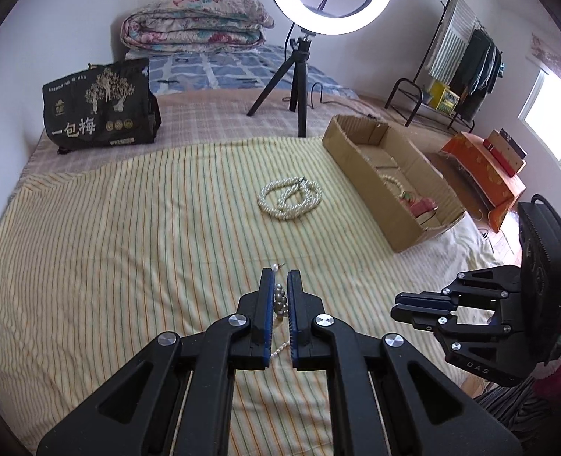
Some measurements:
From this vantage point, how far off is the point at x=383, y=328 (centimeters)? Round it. 22
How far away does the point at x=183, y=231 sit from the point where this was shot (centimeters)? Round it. 24
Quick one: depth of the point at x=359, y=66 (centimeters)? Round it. 155
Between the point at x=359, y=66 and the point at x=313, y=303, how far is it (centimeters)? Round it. 217
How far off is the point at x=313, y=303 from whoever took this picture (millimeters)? 91
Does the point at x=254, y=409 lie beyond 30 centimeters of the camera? No.
